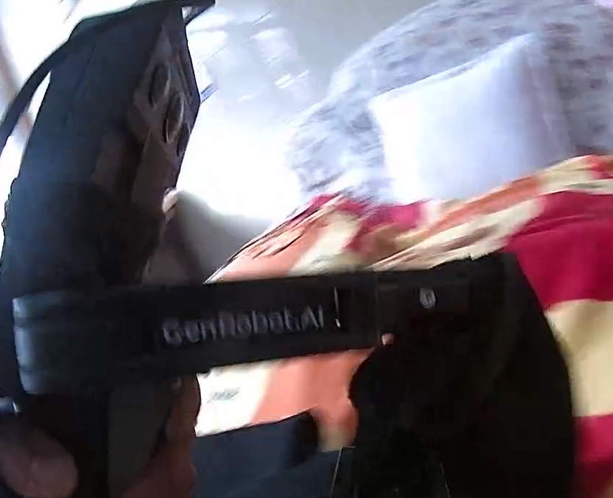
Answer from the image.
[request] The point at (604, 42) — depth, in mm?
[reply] 710 mm.
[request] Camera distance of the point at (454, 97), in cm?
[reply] 84.4 cm.
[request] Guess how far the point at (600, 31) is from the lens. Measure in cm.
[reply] 70.7 cm.
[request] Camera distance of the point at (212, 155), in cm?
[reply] 189.3 cm.
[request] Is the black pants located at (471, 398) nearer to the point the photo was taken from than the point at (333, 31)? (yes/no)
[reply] Yes.
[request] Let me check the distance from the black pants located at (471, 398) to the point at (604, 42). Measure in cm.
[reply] 94.5 cm.
